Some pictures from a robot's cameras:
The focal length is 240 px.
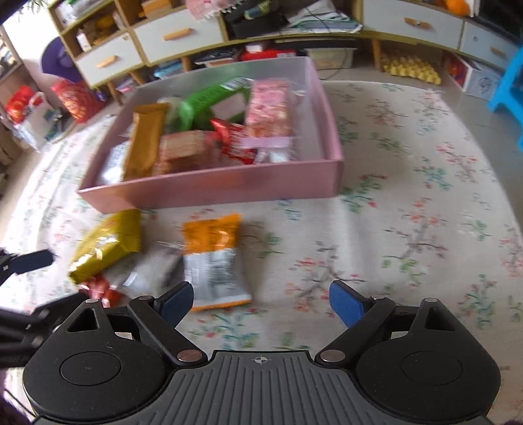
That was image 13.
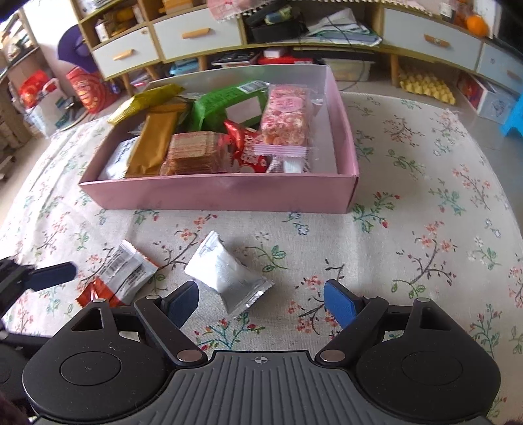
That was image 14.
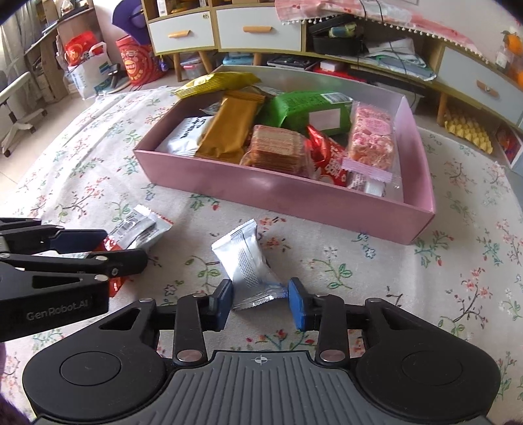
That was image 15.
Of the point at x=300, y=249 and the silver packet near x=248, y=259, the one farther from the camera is the point at x=300, y=249.
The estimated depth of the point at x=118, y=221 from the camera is 7.8 inches.
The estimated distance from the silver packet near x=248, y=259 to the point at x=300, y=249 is 2.1 inches.
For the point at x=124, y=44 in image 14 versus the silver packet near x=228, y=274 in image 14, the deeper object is the point at x=124, y=44 in image 14.
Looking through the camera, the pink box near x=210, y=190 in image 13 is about 7.6 inches away.
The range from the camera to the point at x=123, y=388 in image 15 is 1.6 inches.
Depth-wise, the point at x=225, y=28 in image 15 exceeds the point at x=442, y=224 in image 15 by 22.6 inches.
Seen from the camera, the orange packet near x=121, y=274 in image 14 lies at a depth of 6.6 inches.
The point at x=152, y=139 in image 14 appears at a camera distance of 7.6 inches.
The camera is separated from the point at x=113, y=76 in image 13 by 33.1 inches.
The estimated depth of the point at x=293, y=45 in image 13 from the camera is 29.7 inches.
